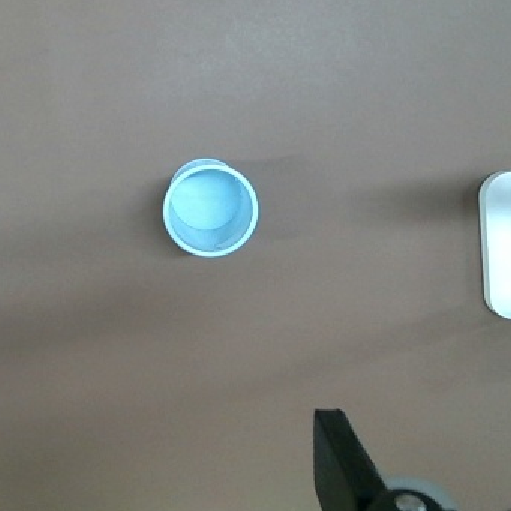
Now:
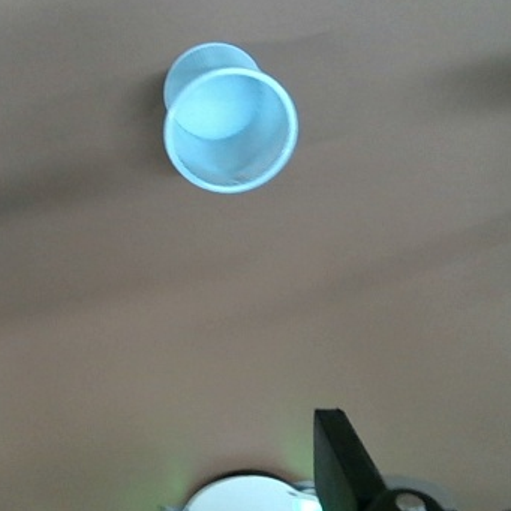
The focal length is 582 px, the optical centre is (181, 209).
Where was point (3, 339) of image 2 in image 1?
[20, 390]
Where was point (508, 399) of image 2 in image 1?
[469, 499]
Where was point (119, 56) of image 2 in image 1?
[138, 163]
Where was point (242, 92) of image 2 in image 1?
[225, 194]
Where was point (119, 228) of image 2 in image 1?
[125, 297]
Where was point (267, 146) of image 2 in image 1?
[239, 227]
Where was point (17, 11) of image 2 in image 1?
[70, 127]
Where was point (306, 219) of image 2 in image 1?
[276, 302]
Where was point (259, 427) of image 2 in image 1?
[236, 506]
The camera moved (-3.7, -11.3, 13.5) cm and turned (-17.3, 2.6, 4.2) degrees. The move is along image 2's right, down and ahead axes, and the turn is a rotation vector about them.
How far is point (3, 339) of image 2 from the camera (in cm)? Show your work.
Same point in image 1: (20, 390)
Lens distortion: small
Corrected for the turn = (20, 390) rotated by (17.3, -2.6, -4.2) degrees = (7, 222)
Disparity in y = 222 - 339 = -117 px
Pixels from centre = 222 - 209 = 13 px
Depth = (focal length · move down - pixels from centre · move ahead) / disparity = (582 · (-11.3) - 13 · 13.5) / (-117) = (-6576.6 - 175.5) / (-117) = -6752.1 / (-117) = 57.7 cm
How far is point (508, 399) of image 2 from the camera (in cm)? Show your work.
Same point in image 1: (469, 499)
Lens distortion: small
Corrected for the turn = (469, 499) rotated by (17.3, -2.6, -4.2) degrees = (425, 282)
Disparity in y = 282 - 399 = -117 px
Pixels from centre = 282 - 209 = 73 px
Depth = (focal length · move down - pixels from centre · move ahead) / disparity = (582 · (-11.3) - 73 · 13.5) / (-117) = (-6576.6 - 985.5) / (-117) = -7562.1 / (-117) = 64.6 cm
